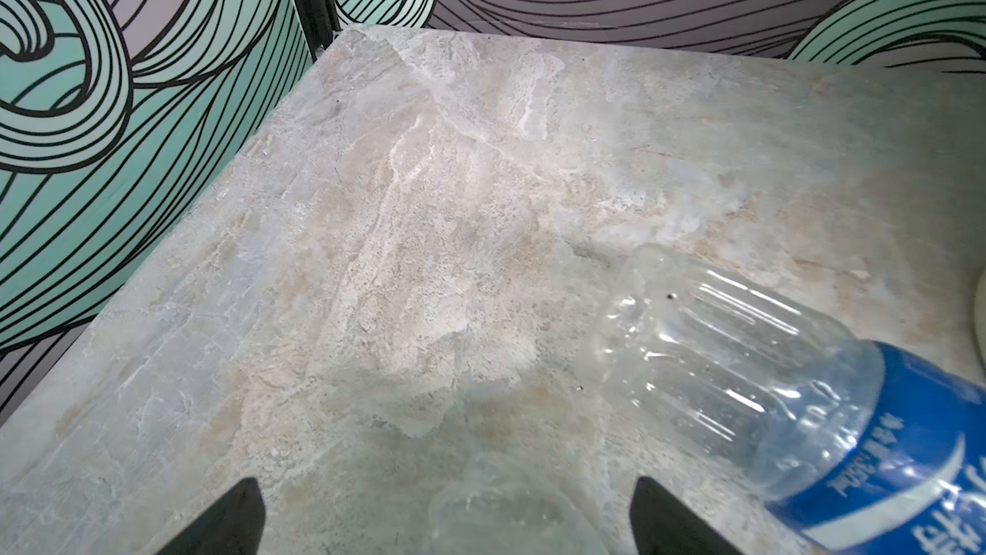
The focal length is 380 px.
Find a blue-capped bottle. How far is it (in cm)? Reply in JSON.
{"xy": [861, 439], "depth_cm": 10.3}
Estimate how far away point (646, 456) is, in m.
0.155
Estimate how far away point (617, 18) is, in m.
0.346
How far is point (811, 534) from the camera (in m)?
0.114
